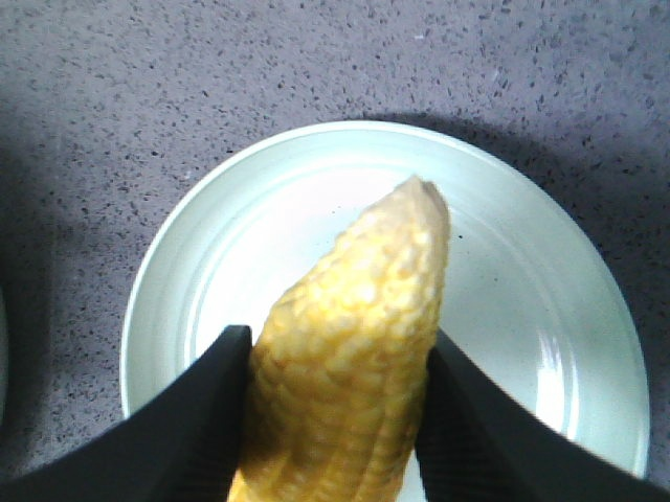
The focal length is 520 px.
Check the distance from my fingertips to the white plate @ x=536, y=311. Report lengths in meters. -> 0.094
